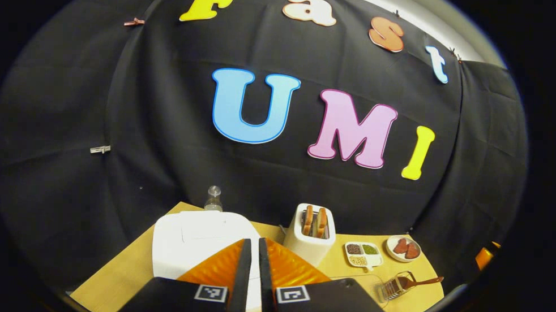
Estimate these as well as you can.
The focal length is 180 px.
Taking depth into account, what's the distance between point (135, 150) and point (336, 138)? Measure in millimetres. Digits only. 855
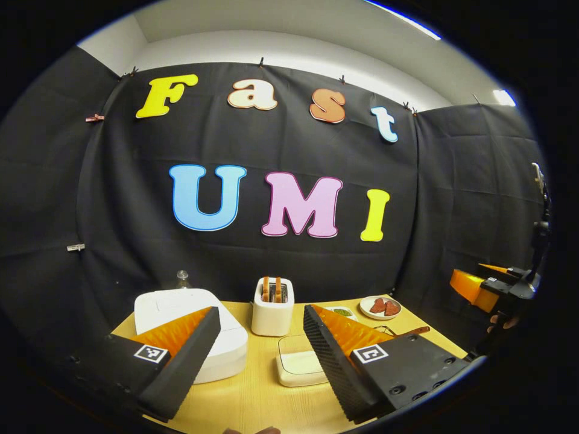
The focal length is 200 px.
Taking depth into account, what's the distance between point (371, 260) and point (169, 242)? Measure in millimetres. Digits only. 964
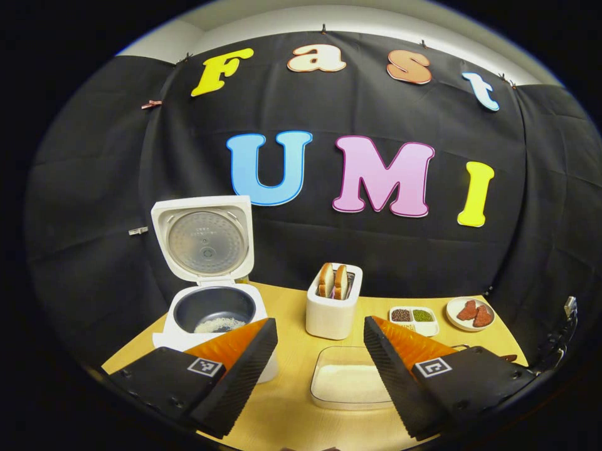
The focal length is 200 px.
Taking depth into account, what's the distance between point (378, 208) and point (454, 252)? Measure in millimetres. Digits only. 384
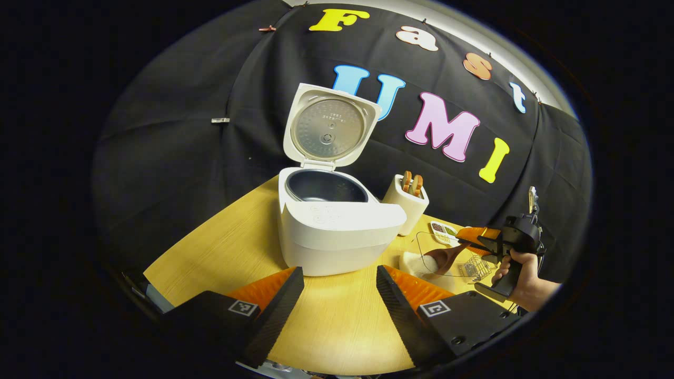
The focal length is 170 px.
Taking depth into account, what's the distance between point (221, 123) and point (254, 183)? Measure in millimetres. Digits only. 422
